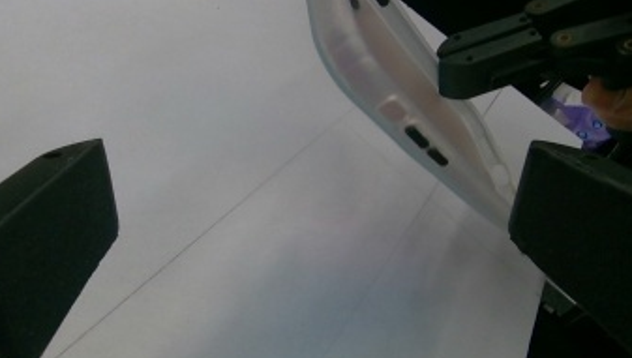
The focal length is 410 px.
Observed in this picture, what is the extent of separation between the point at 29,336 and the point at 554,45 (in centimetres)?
19.7

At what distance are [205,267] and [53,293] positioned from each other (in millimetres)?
149

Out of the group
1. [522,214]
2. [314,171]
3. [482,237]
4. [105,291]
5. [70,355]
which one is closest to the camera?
[522,214]

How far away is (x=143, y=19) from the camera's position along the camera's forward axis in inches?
11.66

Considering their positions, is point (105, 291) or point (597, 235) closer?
point (597, 235)

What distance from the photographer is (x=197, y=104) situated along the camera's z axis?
0.274m

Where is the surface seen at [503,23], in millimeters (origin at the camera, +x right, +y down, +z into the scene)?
(82, -68, 186)

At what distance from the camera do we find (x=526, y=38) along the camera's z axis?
17.6 centimetres

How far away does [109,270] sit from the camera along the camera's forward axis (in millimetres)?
189

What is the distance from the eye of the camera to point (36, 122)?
8.47 inches

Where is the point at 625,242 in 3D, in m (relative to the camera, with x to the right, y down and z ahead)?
(0.047, 0.010, 0.065)

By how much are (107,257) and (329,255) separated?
0.125m

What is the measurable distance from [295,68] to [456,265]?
198 millimetres

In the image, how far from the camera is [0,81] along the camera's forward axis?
219 mm

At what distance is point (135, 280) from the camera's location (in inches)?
7.57

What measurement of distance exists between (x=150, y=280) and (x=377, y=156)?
0.637 feet

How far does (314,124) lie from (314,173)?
47 millimetres

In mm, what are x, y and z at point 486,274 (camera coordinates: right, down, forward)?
(123, 70, 302)

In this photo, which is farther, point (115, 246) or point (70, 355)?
point (115, 246)

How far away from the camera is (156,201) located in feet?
0.723

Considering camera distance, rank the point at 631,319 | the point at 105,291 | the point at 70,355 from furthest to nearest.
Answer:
1. the point at 105,291
2. the point at 70,355
3. the point at 631,319

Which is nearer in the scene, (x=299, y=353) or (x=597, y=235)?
(x=597, y=235)

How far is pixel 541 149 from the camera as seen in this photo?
0.083m
